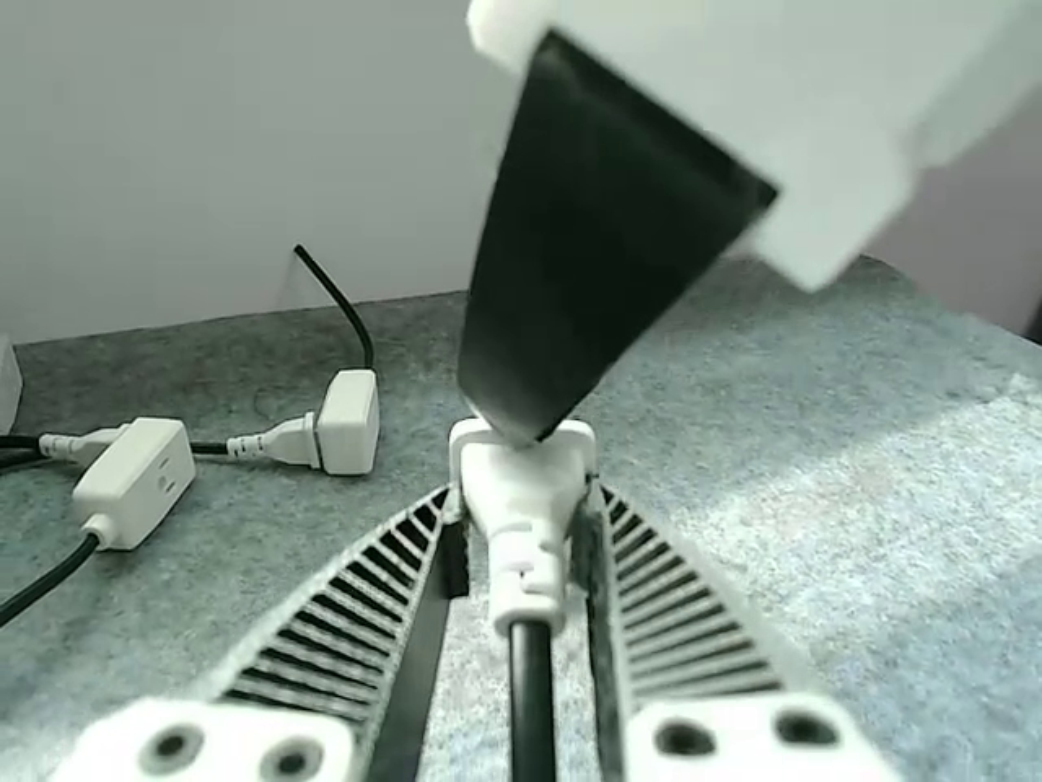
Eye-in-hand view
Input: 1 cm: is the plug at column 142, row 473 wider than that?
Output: Yes.
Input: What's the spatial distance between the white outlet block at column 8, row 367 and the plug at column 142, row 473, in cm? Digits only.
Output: 12.2
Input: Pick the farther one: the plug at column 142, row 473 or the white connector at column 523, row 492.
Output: plug
